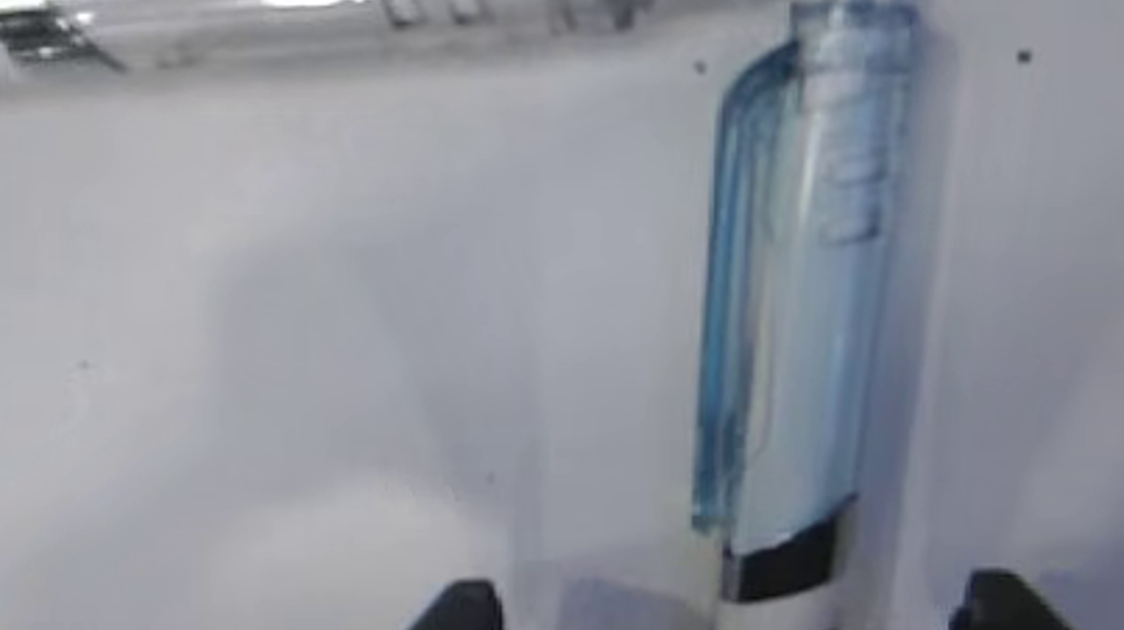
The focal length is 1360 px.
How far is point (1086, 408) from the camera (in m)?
0.127
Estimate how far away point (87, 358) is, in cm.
12.7
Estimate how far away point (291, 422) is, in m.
0.128
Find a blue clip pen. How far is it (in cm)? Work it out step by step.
Location: (815, 115)
Opposite edges: (701, 383), (861, 404)
Size in pixels = sqrt((861 - 701)^2 + (404 - 383)^2) = 161 px
Actual size: about 1.4 cm
Distance = focal length * actual size / size in pixels = 1360 * 1.4 / 161 = 11.8 cm
